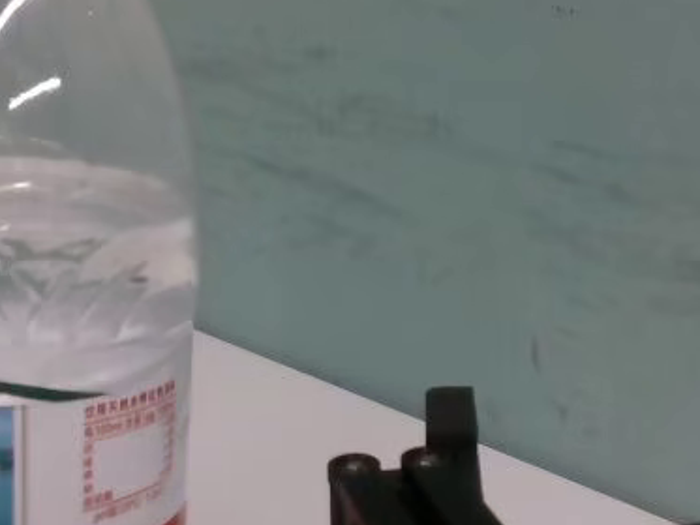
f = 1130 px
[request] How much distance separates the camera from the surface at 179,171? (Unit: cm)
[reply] Looks like 21.4 cm.
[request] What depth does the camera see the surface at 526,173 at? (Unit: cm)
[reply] Depth: 47.7 cm.
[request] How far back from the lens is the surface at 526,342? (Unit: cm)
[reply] Somewhere near 48.7 cm.
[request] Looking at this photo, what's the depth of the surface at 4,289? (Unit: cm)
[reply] Roughly 19.2 cm from the viewpoint.
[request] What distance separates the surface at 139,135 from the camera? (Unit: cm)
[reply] Maybe 20.5 cm.
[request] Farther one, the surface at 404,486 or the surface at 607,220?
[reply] I think the surface at 607,220.
